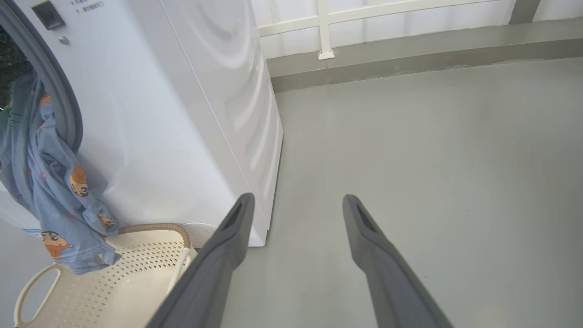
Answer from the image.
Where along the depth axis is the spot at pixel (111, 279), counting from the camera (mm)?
About 453 millimeters.
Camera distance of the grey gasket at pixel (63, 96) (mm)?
About 248 millimeters.
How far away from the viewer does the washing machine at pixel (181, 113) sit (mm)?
About 233 millimeters.
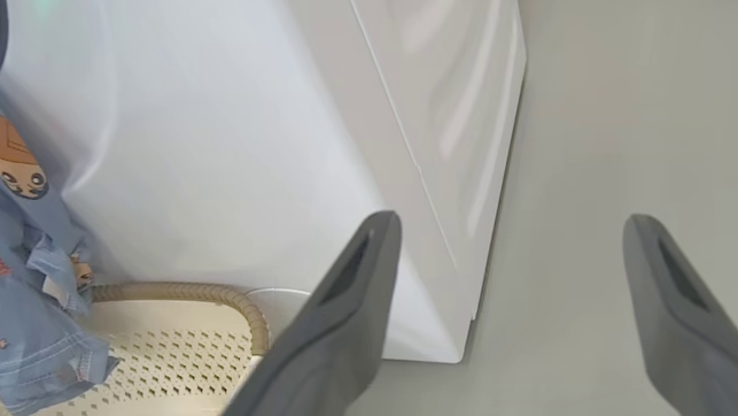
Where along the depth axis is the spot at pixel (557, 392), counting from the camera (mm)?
About 401 millimeters.
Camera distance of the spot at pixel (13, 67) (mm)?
About 334 millimeters.
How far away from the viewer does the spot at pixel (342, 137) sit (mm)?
About 267 millimeters.
